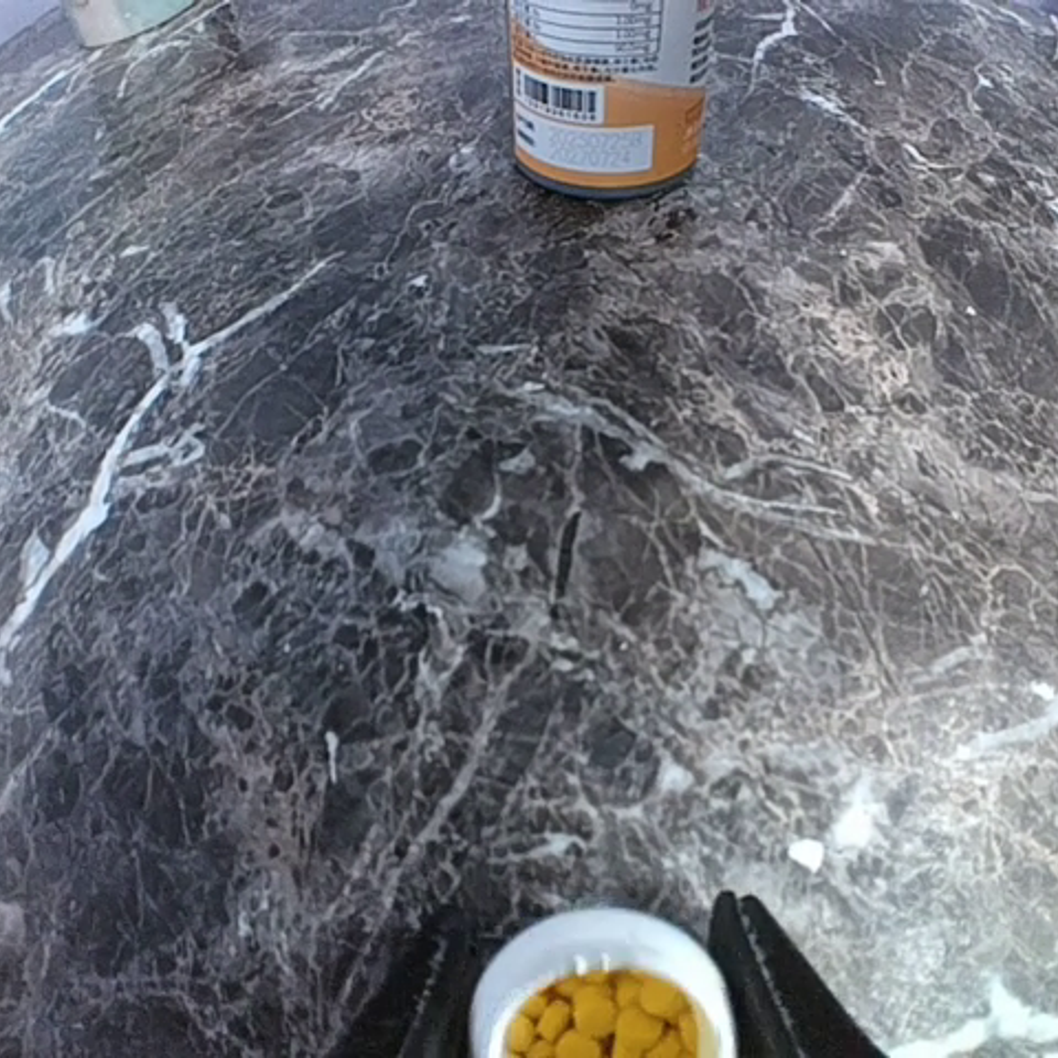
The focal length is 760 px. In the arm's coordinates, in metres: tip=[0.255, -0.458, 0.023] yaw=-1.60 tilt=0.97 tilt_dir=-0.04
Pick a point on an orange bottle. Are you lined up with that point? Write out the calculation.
Orange bottle: pixel (605, 89)
Where the gripper would land if lowered vertically: (599, 933)
Gap right in the picture ≈ 0.004 m
Gap up in the picture ≈ 0.166 m
Picture right, in the arm's axes = (cos(yaw), sin(yaw)) = (cos(-1.60), sin(-1.60)) = (-0.029, -1.000)
Picture up, in the arm's axes = (-sin(yaw), cos(yaw)) = (1.000, -0.029)
Move = gap right × picture right + gap up × picture up = 0.004 × (-0.029, -1.000) + 0.166 × (1.000, -0.029) = (0.166, -0.009) m
New position = tip + move = (0.255, -0.458) + (0.166, -0.009) = (0.421, -0.467) m
Distance to move = √(0.166² + (-0.009)²) = 0.166 m
Lined up (within 0.02 m)? 0.166 ≥ 0.02, so no
